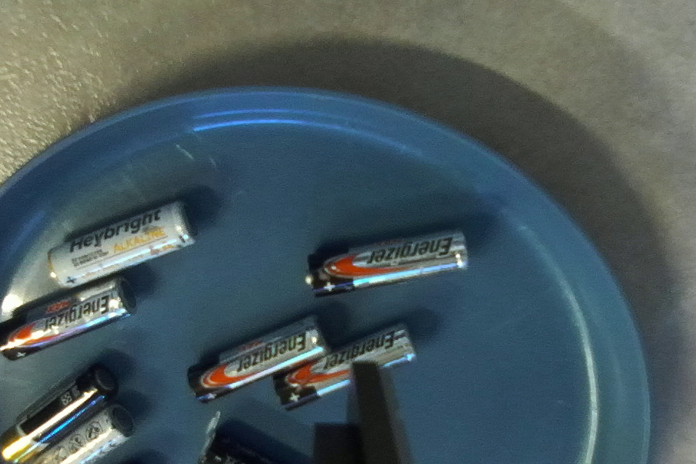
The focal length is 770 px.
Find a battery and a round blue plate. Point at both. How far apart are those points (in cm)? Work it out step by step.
Battery: at (400, 259), depth ≈ 24.1 cm
Round blue plate: at (307, 168), depth ≈ 24.2 cm
Difference across the image ≈ 4.1 cm
Depth difference = 24.2 − 24.1 = 0.1 cm
Total distance = √(difference across the image² + depth difference²) = √(4.1² + 0.1²) = 4.1 cm
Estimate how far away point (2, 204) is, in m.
0.235
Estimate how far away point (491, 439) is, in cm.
28.1
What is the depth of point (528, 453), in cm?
28.2
